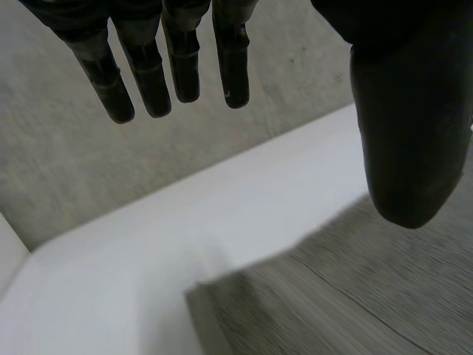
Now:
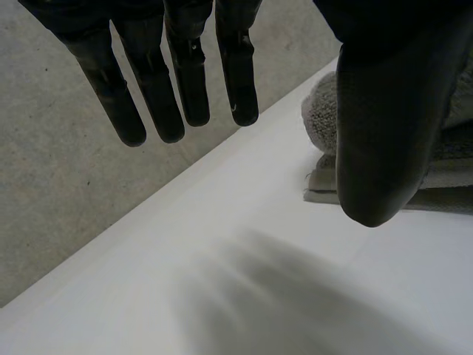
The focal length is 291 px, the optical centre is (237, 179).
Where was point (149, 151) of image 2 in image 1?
[237, 115]
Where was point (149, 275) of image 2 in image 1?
[252, 236]
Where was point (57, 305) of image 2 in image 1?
[144, 238]
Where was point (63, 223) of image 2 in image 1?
[145, 164]
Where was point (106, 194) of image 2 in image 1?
[188, 146]
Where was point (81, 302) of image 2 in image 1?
[173, 243]
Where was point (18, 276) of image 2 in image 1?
[98, 202]
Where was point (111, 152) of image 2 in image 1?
[203, 108]
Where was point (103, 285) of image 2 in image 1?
[195, 233]
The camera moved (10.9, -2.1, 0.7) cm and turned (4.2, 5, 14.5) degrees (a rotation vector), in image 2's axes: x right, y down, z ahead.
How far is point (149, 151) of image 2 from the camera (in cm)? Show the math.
In image 1: (237, 115)
Lens distortion: small
Corrected for the turn = (237, 115) rotated by (-4.2, -5, -14.5) degrees = (199, 142)
Disparity in x = 199 - 149 = 50 px
Pixels from centre = 199 - 237 = -38 px
Depth = (focal length * move right - pixels from centre * move ahead) / disparity = (291 * 10.9 - (-38) * 0.7) / 50 = (3171.9 - (-26.6)) / 50 = 3198.5 / 50 = 64.0 cm
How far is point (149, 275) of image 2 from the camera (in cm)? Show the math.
In image 1: (252, 236)
Lens distortion: small
Corrected for the turn = (252, 236) rotated by (-4.2, -5, -14.5) degrees = (244, 256)
Disparity in x = 244 - 149 = 95 px
Pixels from centre = 244 - 237 = 7 px
Depth = (focal length * move right - pixels from centre * move ahead) / disparity = (291 * 10.9 - 7 * 0.7) / 95 = (3171.9 - 4.9) / 95 = 3167 / 95 = 33.3 cm
